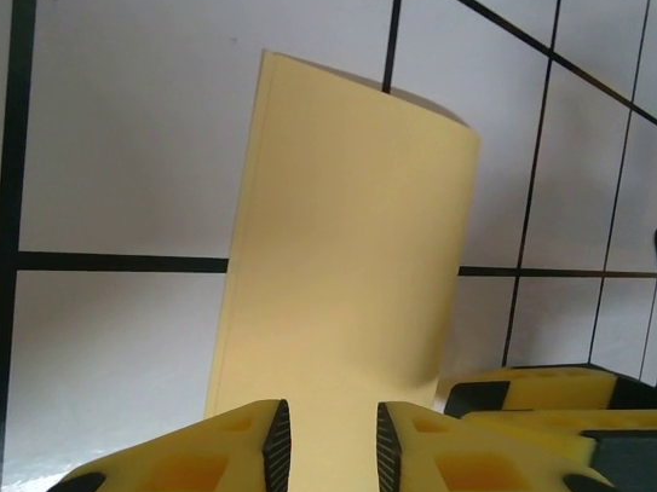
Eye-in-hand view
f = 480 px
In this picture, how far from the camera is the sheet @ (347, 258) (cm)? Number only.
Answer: 15.4
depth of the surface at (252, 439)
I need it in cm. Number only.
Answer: 7.4
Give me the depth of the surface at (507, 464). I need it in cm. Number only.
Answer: 6.9
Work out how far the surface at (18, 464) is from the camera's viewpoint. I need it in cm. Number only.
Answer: 10.2
